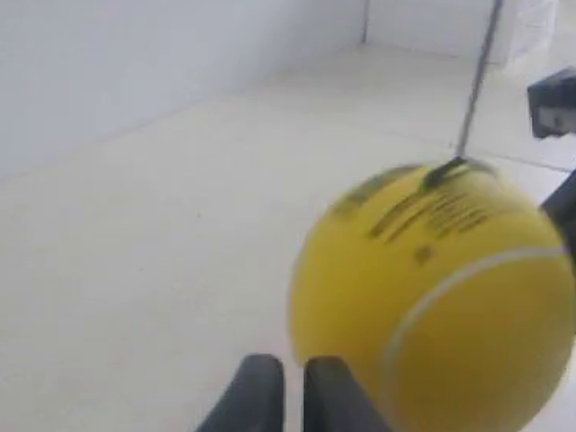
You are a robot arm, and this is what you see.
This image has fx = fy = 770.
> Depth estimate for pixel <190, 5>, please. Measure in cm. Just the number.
82.9
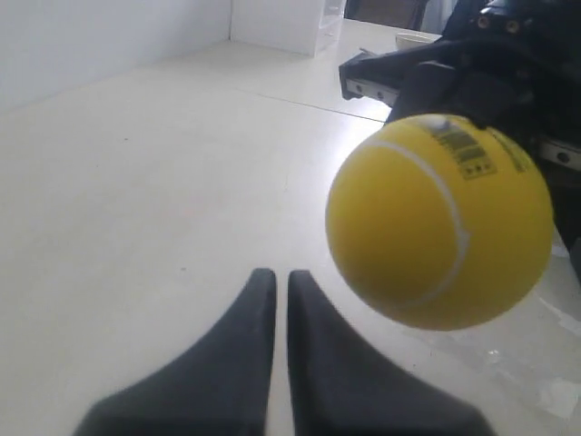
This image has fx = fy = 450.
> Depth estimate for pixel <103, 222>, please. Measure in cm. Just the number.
40.7
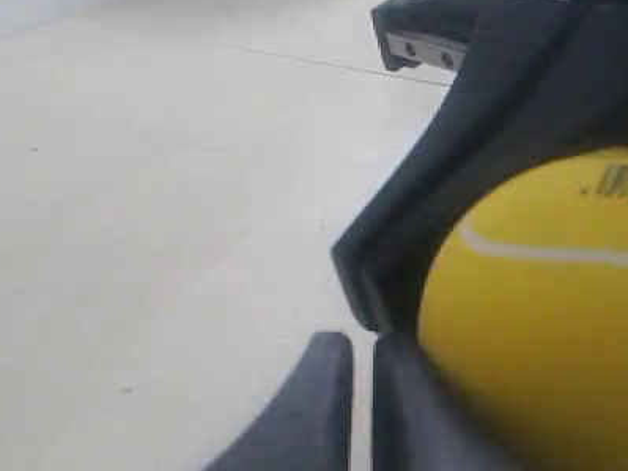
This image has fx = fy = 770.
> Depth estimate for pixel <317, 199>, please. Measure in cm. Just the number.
52.3
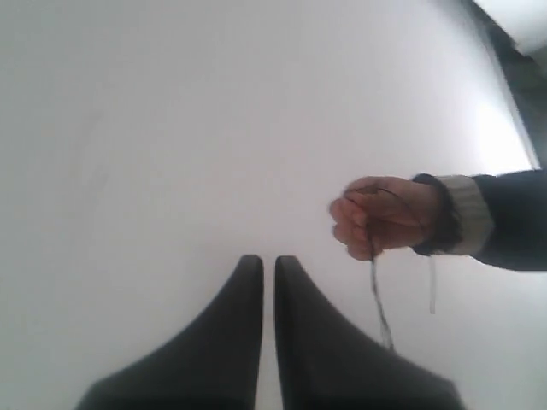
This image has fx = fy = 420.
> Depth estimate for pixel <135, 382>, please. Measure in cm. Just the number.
5.4
